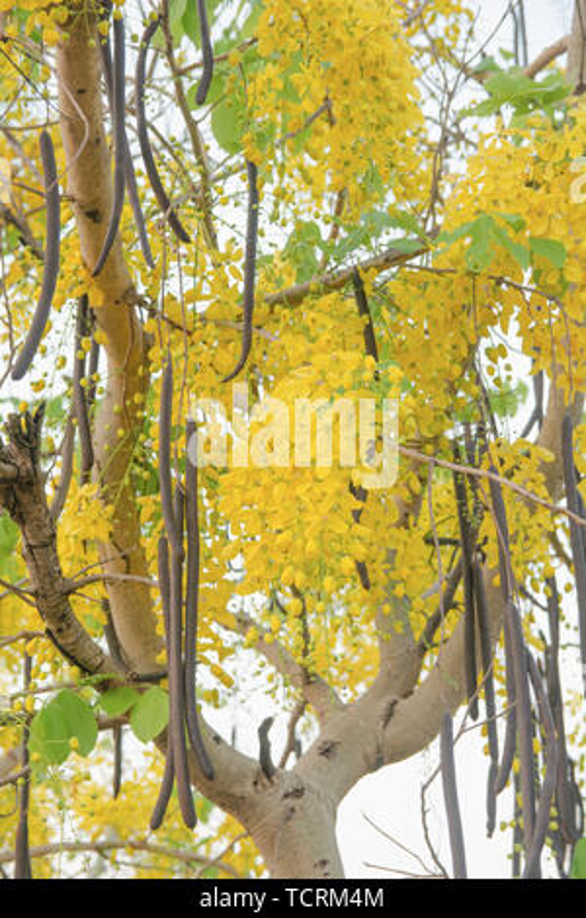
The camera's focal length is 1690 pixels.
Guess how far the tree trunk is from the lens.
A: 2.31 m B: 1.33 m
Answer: A
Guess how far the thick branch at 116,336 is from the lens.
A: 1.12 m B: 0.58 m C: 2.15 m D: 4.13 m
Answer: C
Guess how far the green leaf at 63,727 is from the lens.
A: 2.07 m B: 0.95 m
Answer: A
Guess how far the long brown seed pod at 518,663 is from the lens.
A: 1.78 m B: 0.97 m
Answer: A
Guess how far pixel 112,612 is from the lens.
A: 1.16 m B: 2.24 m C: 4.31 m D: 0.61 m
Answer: B
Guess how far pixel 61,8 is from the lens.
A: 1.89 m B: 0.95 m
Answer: A
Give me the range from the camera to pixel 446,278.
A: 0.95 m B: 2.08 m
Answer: B
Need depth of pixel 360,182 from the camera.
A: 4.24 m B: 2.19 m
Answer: B
